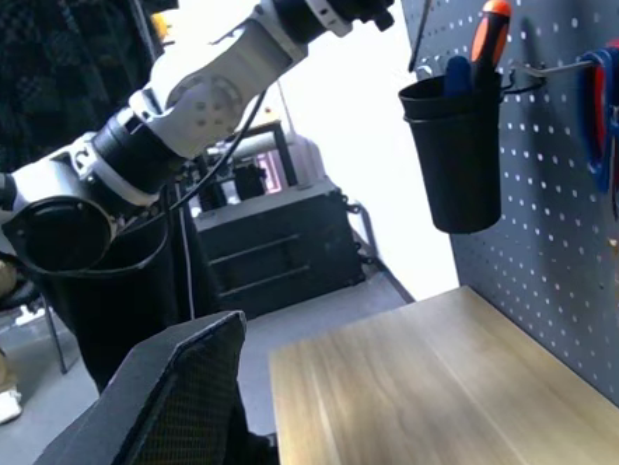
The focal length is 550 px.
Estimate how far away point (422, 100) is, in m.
0.392
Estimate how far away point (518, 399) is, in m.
0.499
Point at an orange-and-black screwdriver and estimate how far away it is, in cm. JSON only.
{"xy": [490, 32], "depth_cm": 39.4}
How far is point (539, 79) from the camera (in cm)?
40.9
